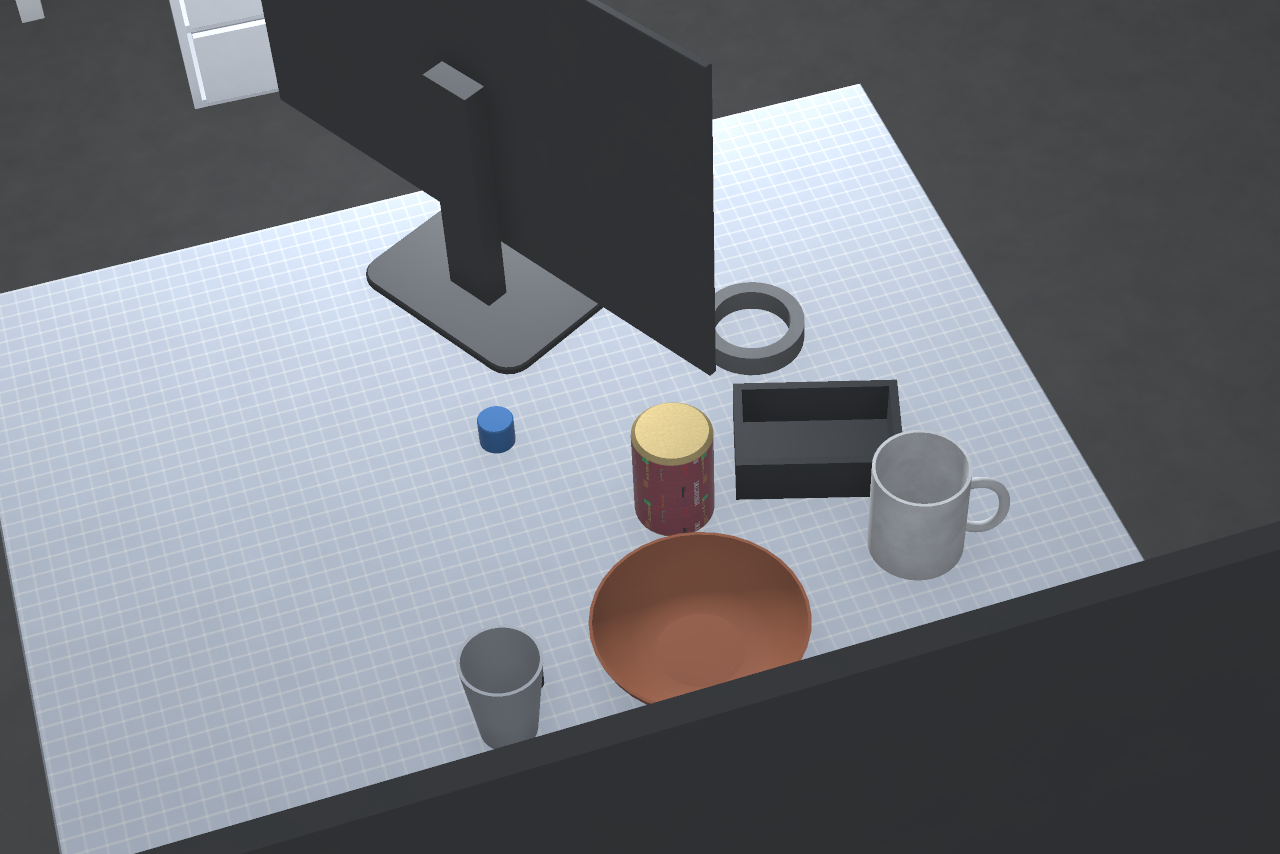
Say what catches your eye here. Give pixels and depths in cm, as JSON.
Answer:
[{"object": "tray", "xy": [810, 437], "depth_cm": 220.4}]

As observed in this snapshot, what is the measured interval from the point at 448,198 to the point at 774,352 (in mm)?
348

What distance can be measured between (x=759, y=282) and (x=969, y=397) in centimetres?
25.4

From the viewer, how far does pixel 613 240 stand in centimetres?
213.4

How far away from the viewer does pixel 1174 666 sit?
149.5 centimetres

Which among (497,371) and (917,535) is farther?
(497,371)

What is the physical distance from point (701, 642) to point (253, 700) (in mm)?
395

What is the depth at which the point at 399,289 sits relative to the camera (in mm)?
2341

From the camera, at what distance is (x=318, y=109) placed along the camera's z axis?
7.829ft

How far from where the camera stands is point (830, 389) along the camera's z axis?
2184 mm

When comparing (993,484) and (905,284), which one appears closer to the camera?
(993,484)

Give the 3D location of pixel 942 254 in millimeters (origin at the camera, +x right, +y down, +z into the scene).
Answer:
(307, -175, 2362)

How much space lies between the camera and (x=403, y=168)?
233.4 cm

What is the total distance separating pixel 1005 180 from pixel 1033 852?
81.55 inches

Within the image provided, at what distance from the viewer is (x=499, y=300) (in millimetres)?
2327

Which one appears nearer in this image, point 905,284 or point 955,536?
point 955,536

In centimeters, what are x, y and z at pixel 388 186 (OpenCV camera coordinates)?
(-38.9, -37.2, 359.7)

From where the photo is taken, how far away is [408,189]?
3.591 meters
